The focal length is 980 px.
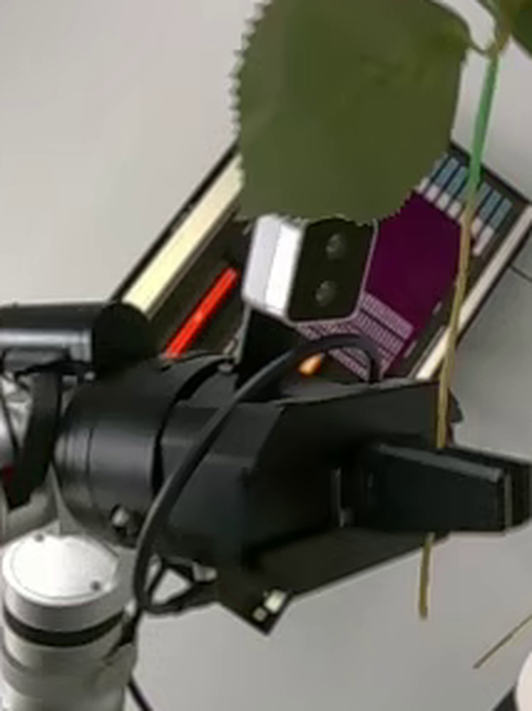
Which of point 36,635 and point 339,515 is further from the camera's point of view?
point 36,635

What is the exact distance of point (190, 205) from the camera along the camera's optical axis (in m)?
2.06

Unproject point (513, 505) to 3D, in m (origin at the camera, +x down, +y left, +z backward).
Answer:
(0.049, -0.080, -0.310)

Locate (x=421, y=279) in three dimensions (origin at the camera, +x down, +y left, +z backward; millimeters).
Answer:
(-164, -339, -2109)

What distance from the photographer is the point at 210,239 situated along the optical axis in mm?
2047

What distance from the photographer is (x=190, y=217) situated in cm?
205.0

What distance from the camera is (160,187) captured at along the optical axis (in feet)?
7.63

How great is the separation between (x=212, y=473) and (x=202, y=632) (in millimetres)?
2398

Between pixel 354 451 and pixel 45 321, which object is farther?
pixel 45 321

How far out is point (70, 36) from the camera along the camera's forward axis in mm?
2256

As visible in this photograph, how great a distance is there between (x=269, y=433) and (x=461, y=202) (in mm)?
1886

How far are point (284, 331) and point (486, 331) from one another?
1954 mm

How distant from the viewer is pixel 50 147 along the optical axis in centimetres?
231.8

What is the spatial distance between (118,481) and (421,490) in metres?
0.12

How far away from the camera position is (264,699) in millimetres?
2681

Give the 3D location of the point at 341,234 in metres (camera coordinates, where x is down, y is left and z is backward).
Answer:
(-0.045, -0.029, -0.364)

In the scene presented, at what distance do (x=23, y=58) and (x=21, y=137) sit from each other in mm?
177

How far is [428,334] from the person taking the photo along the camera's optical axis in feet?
6.88

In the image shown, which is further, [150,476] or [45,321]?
[45,321]

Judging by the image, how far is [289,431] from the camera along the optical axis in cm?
33.8

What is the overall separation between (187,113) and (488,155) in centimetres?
69.6
